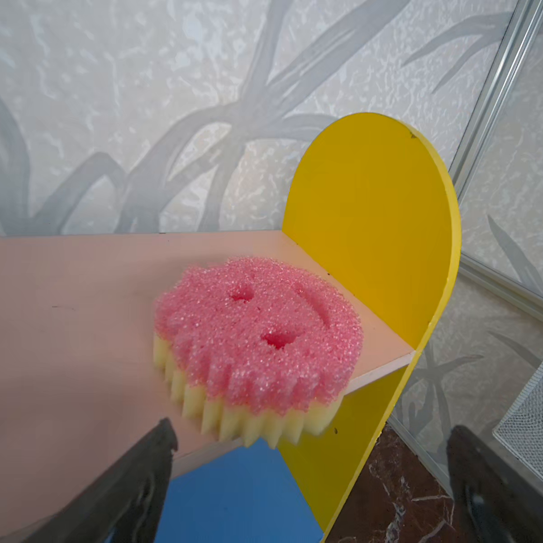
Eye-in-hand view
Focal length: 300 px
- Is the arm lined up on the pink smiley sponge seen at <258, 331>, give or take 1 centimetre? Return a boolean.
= false
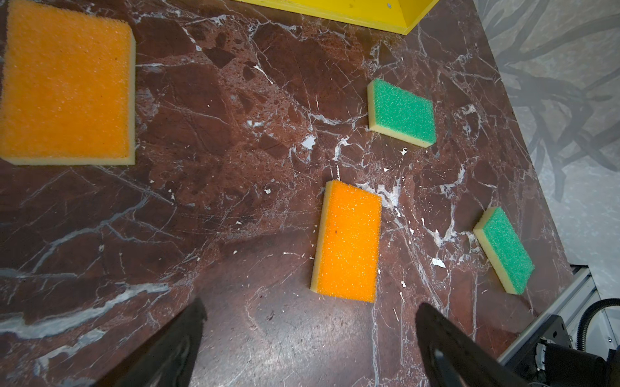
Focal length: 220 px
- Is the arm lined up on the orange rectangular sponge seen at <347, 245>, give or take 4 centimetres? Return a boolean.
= false
